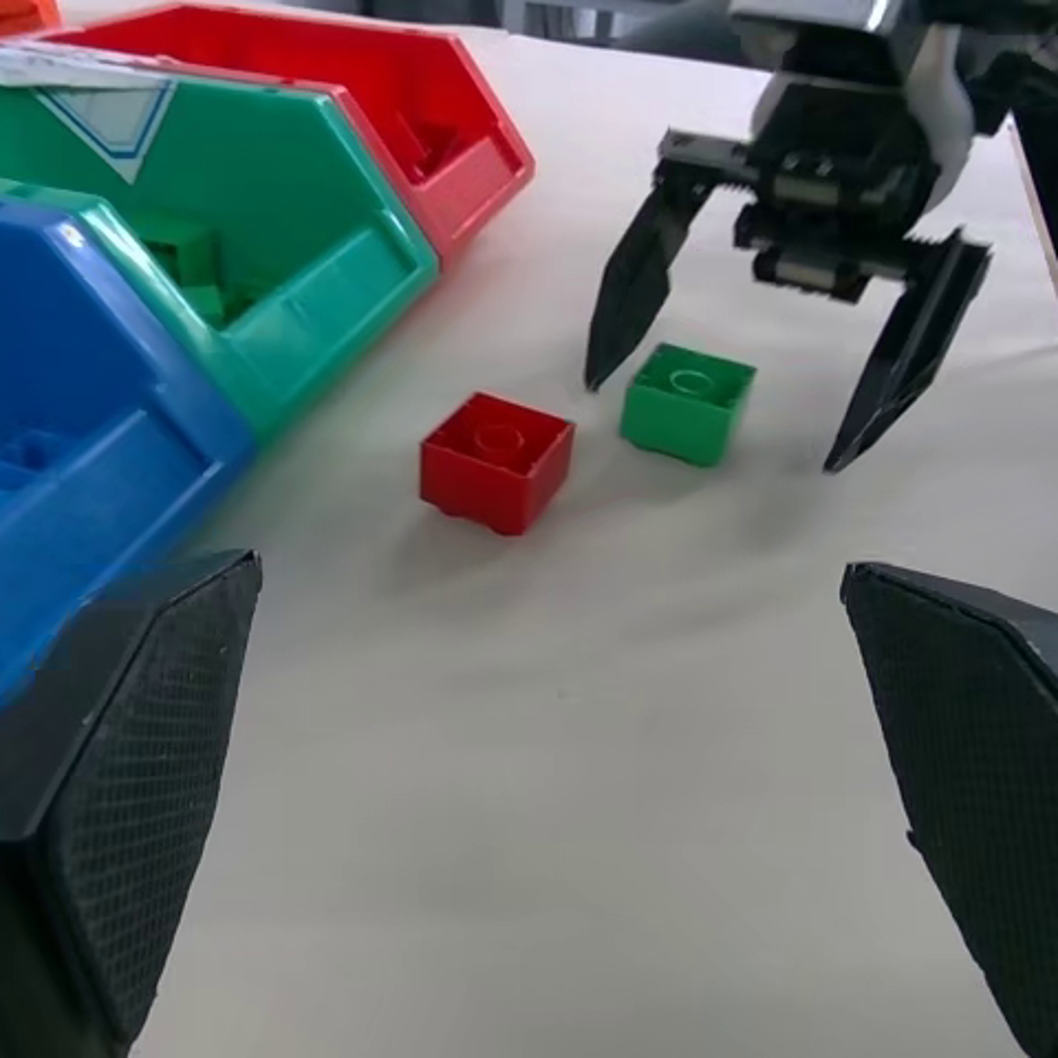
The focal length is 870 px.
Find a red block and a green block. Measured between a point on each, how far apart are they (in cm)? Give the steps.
Red block: at (497, 463), depth ≈ 21.8 cm
Green block: at (682, 408), depth ≈ 23.6 cm
Difference in the image plane ≈ 5.3 cm
Depth difference = 23.6 - 21.8 = 1.8 cm
Total distance = sqrt(difference in the image plane^2 + depth difference^2) = sqrt(5.3^2 + 1.8^2) = 5.6 cm
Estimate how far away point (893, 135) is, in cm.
22.4
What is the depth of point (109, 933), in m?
0.063
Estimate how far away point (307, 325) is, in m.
0.219
